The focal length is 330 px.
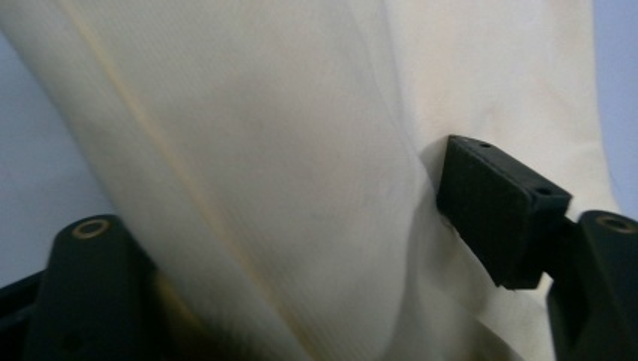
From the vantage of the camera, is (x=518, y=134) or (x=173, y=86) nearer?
(x=173, y=86)

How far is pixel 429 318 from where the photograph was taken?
103mm

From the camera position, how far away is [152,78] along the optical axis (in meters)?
0.09

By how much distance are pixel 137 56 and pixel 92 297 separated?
6.1 centimetres

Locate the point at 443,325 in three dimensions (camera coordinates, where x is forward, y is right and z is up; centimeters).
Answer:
(10.3, 4.0, -4.7)

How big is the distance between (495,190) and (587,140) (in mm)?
108

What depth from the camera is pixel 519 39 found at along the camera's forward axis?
14.5 centimetres

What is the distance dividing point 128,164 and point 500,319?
123 mm

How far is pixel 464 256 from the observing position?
4.25 inches

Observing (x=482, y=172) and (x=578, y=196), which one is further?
(x=578, y=196)

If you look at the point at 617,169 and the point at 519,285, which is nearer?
the point at 519,285

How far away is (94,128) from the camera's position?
78 millimetres

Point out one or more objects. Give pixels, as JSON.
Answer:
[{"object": "cream garment", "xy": [264, 151]}]

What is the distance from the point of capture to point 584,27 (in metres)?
0.16

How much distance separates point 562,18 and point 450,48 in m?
0.08

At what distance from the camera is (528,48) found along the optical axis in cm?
14.7

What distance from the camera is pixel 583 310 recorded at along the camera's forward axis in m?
0.06

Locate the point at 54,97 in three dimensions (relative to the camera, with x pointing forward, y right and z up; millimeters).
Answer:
(78, -63, 20)
